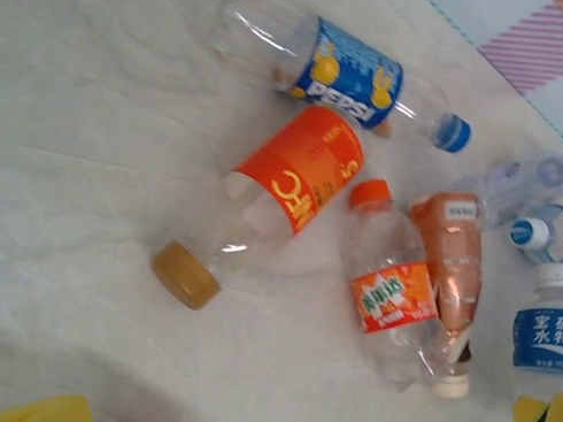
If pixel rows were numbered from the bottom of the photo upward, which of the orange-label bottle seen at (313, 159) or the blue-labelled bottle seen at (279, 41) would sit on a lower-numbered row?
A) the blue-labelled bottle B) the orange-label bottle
B
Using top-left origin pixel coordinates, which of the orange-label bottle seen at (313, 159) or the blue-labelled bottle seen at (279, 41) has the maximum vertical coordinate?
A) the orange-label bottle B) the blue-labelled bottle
A
